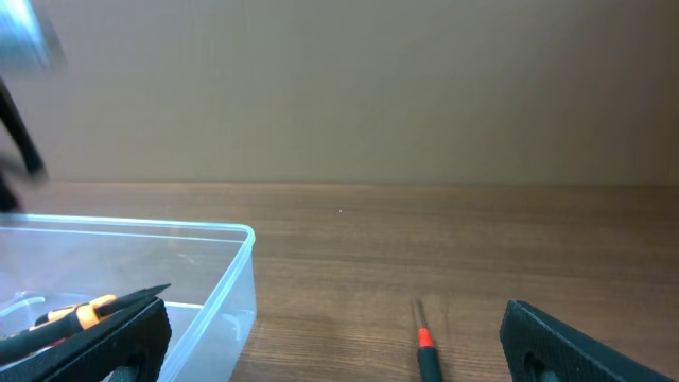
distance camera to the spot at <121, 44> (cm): 58.6
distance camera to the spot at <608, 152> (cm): 57.7
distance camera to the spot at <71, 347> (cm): 6.4
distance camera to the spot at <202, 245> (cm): 32.7
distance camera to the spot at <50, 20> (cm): 58.3
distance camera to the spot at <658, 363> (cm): 28.7
